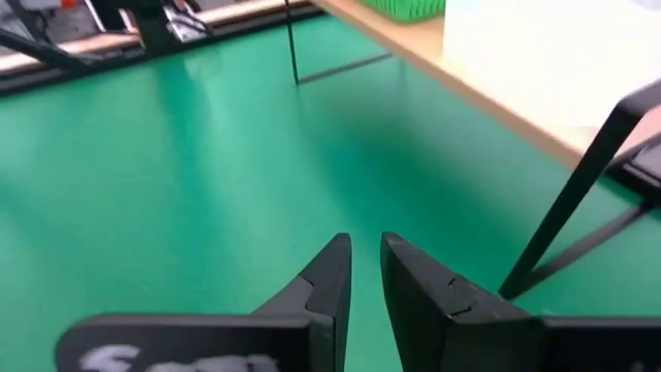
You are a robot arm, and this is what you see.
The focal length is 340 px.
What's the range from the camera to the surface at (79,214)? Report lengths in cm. 35.0
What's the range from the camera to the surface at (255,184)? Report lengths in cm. 37.1
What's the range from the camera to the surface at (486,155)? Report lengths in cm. 39.1
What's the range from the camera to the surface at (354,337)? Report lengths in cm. 25.6
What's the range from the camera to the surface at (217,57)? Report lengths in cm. 58.0
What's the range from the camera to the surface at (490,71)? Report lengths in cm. 21.9
